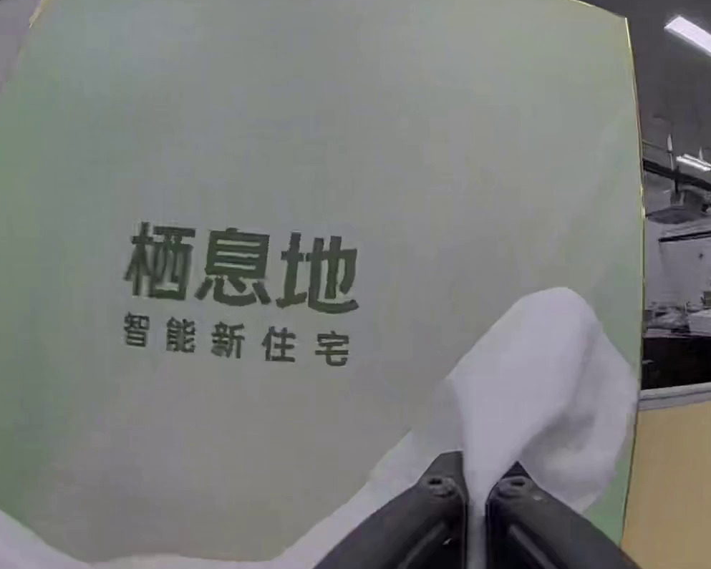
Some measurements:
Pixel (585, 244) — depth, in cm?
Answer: Depth: 50.1 centimetres.
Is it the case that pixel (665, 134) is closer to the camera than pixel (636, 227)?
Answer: no
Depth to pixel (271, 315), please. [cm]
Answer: Approximately 49.7 centimetres.
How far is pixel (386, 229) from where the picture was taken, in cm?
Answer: Roughly 50.6 centimetres from the viewpoint.
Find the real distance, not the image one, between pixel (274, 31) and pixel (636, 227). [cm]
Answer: Around 62.2 centimetres, point to point.
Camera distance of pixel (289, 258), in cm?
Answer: Somewhere near 50.3 centimetres.
